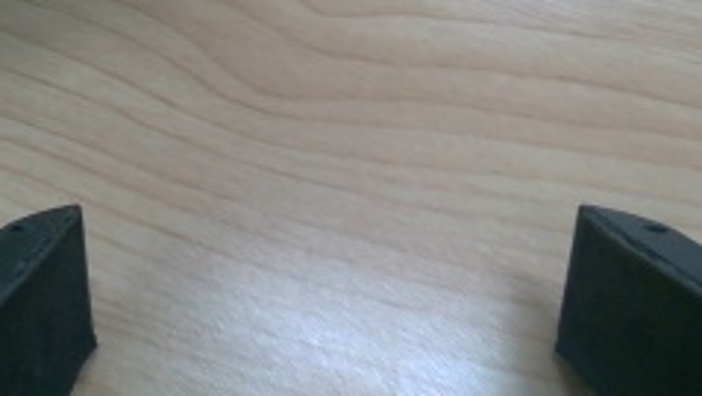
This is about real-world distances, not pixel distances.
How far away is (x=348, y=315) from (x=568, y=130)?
58 mm

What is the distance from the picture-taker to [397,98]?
0.130m

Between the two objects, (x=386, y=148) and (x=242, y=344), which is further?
(x=386, y=148)

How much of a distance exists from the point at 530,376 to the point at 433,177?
3.9 centimetres

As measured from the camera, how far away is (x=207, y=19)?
0.136m

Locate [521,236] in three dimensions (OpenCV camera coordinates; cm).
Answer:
(3.0, 0.7, 11.8)

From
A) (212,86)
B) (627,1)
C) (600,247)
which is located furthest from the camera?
(627,1)

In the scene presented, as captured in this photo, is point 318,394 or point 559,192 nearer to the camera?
point 318,394

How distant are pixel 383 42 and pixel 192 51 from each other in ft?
0.132

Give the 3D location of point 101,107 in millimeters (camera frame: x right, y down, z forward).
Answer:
(-50, -18, 122)

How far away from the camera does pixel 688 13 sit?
0.489 ft

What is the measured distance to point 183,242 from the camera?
110 millimetres

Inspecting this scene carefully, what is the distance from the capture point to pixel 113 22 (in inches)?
5.26

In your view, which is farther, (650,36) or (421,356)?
(650,36)

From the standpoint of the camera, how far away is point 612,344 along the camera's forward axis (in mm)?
82

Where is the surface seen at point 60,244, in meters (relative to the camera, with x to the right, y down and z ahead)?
(-0.037, 0.006, 0.077)

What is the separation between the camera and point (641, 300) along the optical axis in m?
0.078

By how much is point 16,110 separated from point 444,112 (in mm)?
85

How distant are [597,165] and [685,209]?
0.017 metres

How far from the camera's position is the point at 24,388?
67 mm

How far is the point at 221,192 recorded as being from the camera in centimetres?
11.6

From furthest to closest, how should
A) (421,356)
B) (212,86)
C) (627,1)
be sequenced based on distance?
1. (627,1)
2. (212,86)
3. (421,356)

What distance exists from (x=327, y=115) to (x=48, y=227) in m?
0.062
